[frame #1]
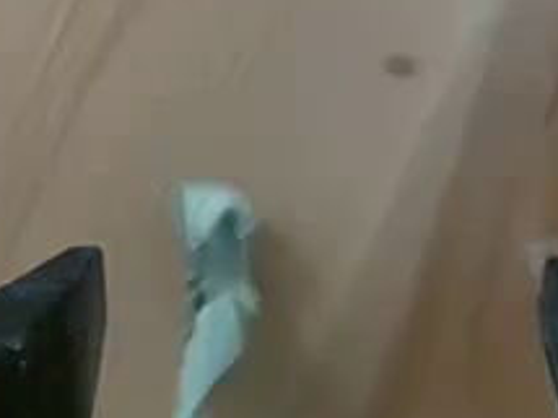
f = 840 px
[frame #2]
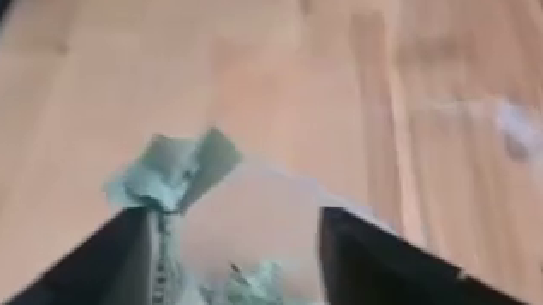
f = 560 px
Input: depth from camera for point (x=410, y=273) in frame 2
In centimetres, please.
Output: 7.9cm from the camera.
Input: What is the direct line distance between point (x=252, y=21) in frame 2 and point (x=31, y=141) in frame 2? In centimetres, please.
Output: I'd say 13.8cm.
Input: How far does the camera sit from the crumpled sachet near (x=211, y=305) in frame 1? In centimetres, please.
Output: The depth is 17.2cm.
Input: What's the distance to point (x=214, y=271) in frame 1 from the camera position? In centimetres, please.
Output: 17.3cm or so.
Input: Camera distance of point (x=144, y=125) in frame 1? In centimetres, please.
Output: It's about 17.5cm away.
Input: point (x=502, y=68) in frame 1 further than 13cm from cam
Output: Yes.
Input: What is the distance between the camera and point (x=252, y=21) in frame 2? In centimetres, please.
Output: That's 31.3cm.
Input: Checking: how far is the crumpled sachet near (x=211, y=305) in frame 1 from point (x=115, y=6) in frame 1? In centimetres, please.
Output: Just about 6.6cm.
